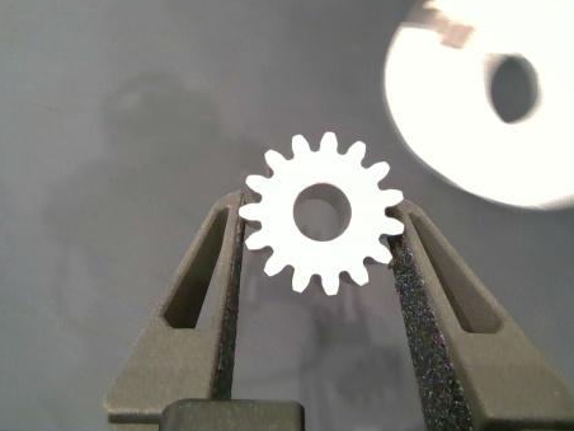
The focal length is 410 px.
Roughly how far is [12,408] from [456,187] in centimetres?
27.6

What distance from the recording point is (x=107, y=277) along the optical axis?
226 millimetres

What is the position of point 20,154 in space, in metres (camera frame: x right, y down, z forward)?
(-0.153, -0.035, 0.233)

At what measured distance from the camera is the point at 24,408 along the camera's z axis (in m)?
0.214

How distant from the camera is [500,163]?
0.799 ft

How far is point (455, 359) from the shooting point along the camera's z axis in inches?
2.87

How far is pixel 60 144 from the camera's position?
23.6cm

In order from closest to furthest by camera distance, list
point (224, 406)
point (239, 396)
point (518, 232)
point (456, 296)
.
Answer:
point (224, 406) < point (456, 296) < point (239, 396) < point (518, 232)

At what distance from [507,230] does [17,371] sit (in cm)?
28.7

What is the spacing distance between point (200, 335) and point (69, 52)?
0.238 m

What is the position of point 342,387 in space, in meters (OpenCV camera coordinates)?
(0.030, 0.094, 0.226)

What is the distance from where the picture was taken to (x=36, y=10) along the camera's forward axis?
247 mm

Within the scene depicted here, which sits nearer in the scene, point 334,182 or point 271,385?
point 334,182

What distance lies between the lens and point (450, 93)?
0.246 m

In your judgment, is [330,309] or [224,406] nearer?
[224,406]

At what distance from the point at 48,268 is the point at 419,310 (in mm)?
210

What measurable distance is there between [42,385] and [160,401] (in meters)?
0.198

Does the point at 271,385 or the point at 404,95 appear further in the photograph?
the point at 404,95

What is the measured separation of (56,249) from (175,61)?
12.9cm

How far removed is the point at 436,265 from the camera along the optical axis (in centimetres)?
9.8

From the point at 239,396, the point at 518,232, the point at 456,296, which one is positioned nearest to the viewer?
the point at 456,296

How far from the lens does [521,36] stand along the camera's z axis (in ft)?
0.835

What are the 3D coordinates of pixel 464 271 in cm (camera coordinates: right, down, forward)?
(4.0, 1.2, 9.2)
